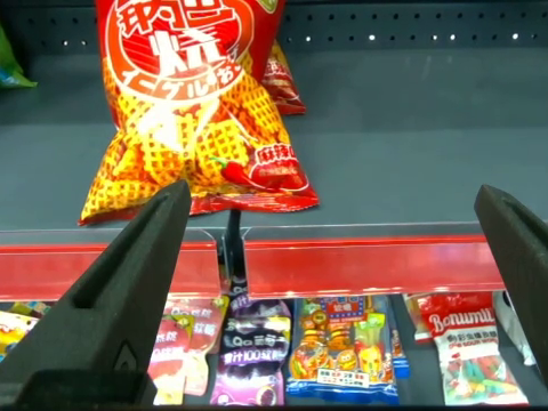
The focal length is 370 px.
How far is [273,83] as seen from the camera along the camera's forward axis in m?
0.295

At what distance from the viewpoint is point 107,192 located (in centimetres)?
19.9

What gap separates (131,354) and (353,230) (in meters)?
0.129

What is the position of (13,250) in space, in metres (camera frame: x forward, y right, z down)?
(0.209, -0.137, 0.024)

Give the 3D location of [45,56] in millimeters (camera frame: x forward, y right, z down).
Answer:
(383, -221, -145)

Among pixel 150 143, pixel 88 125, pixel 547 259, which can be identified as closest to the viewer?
pixel 547 259

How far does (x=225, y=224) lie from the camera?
0.200m

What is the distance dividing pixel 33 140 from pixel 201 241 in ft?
0.570

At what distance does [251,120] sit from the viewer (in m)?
0.199

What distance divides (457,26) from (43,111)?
1.348 feet

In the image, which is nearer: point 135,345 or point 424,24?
point 135,345

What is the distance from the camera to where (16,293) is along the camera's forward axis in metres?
0.221

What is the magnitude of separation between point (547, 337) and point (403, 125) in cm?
23.1

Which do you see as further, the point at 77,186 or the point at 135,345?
the point at 77,186

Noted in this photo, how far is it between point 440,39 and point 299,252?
339mm

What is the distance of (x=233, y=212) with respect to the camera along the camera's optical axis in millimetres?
209

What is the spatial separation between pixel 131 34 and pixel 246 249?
5.07 inches

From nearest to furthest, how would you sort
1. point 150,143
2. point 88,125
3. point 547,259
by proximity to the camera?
point 547,259 < point 150,143 < point 88,125

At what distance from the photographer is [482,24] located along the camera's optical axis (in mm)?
394

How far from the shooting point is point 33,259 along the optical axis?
208 mm

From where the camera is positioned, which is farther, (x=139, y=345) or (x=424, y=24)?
(x=424, y=24)

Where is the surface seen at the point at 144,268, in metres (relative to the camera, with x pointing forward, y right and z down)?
(0.090, -0.030, 0.015)

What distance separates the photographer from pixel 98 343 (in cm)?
7.1
